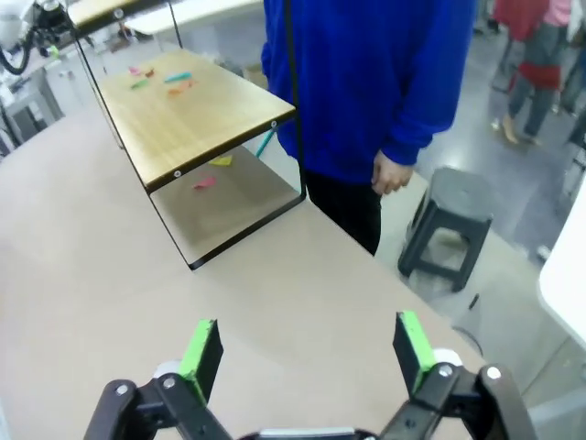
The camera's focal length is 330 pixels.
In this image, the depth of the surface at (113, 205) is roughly 21.5 inches.
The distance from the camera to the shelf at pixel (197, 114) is 16.0 inches.
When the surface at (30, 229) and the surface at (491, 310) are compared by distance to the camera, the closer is the surface at (30, 229).
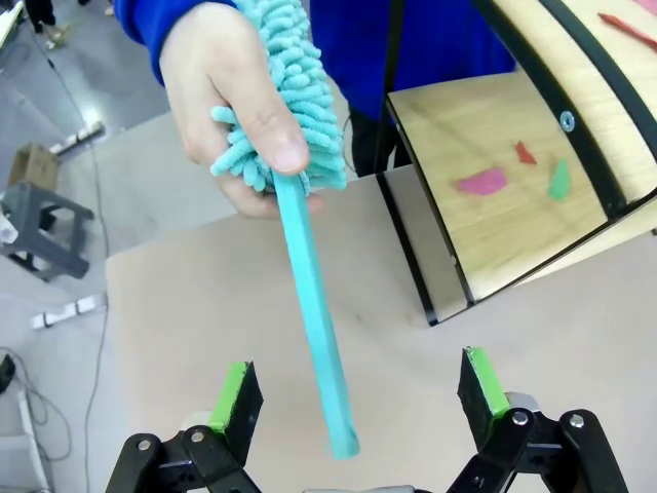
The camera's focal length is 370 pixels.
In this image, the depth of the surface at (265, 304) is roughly 17.0 inches.
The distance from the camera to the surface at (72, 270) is 53.8 inches.
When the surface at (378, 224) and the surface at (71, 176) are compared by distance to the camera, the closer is the surface at (378, 224).
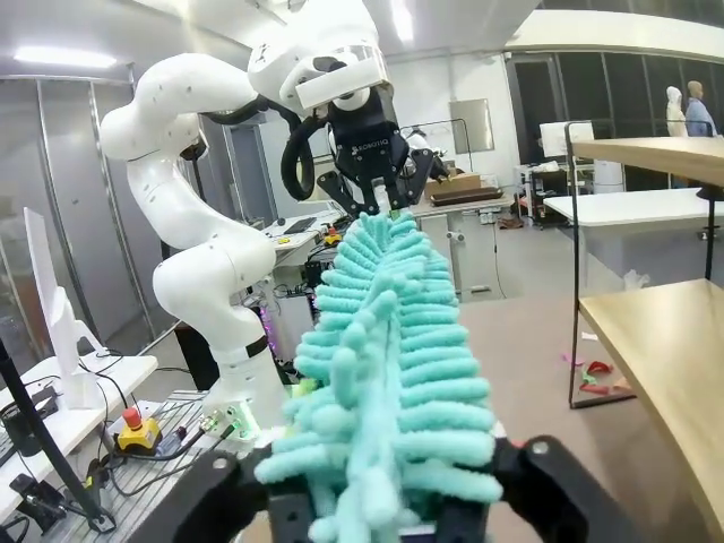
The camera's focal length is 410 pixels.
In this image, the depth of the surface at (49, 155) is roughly 104.0 inches.
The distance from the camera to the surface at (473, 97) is 219.3 inches.
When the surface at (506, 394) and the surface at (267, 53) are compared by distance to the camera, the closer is the surface at (267, 53).
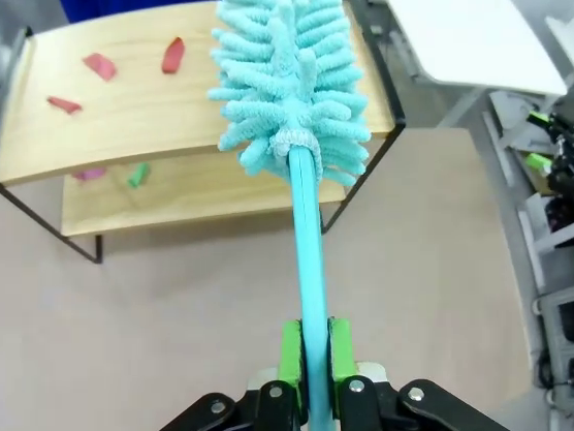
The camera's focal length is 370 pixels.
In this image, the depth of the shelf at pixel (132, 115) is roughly 12.5 inches.
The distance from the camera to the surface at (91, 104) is 12.5 inches.
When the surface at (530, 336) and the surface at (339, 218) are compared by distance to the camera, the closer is the surface at (339, 218).
